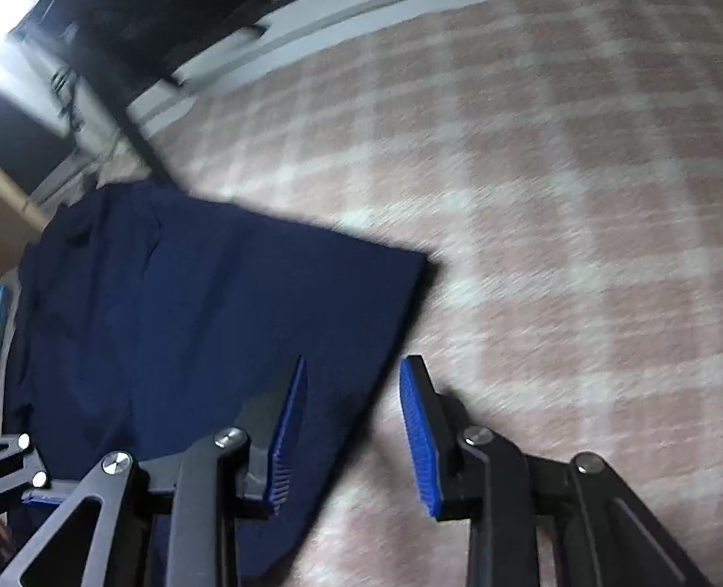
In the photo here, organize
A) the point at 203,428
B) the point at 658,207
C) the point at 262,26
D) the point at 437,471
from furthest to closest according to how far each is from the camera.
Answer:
the point at 262,26, the point at 203,428, the point at 658,207, the point at 437,471

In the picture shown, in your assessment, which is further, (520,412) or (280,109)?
(280,109)

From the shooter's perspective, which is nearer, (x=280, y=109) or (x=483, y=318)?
(x=483, y=318)

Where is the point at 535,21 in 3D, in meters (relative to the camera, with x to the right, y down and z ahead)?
(0.101, -0.152, 0.159)

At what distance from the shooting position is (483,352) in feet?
0.415

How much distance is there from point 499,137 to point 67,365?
1.163 feet

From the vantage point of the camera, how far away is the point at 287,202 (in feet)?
0.633

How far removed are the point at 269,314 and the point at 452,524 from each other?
11.8cm

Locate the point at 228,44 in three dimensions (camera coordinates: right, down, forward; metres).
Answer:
(-0.122, -0.227, 0.280)

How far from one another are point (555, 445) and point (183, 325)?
0.611 ft

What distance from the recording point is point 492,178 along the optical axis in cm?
14.5

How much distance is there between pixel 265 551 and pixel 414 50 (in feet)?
0.889

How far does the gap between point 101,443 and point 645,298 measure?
1.007ft

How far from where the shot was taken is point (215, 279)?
0.193 meters

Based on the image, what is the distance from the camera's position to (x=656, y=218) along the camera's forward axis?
10.8 centimetres

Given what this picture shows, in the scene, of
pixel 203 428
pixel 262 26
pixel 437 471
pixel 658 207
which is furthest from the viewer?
pixel 262 26

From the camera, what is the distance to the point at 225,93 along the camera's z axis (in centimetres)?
27.5

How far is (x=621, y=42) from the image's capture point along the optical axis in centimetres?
13.1

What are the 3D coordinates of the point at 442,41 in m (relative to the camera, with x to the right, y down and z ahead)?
(0.049, -0.146, 0.183)

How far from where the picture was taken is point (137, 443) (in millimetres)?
186

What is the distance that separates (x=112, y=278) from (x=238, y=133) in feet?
0.486

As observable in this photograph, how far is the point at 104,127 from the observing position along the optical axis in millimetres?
350

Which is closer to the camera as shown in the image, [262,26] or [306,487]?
[306,487]
